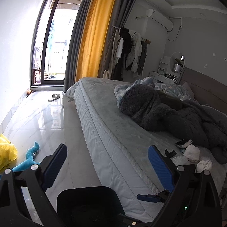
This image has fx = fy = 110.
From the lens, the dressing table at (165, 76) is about 221 cm away.
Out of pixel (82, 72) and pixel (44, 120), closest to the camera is pixel (44, 120).
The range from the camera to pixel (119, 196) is 29 cm.
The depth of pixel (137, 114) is 47 cm.
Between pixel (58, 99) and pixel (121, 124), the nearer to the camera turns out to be pixel (121, 124).
